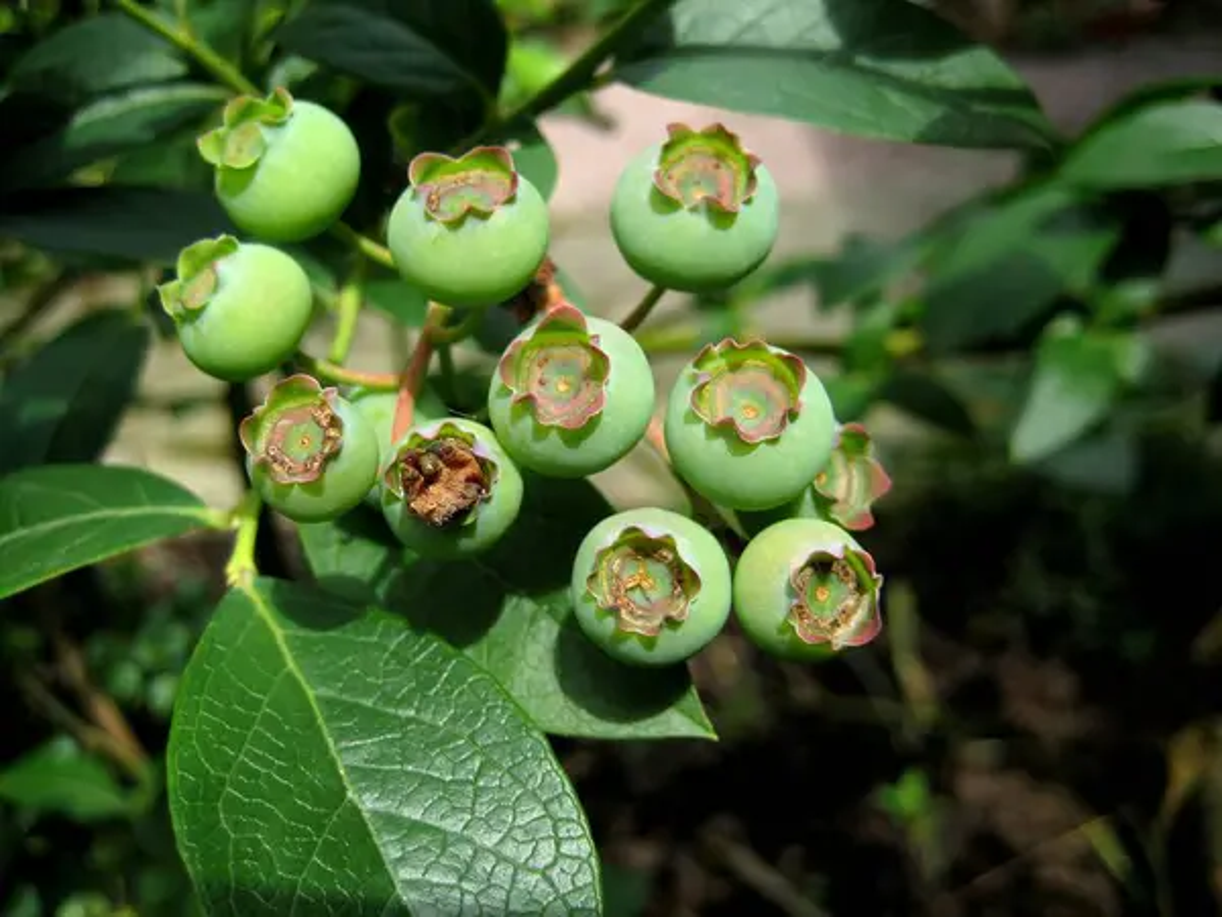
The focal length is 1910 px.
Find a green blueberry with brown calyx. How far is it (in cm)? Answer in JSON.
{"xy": [571, 394], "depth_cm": 12.0}
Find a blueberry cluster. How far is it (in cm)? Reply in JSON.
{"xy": [544, 384], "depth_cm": 12.0}
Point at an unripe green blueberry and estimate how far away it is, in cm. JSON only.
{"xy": [748, 424], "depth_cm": 12.1}
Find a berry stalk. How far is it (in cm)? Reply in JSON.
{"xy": [418, 367], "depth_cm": 13.3}
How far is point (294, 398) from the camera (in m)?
0.121
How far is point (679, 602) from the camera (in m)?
0.120
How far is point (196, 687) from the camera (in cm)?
12.9
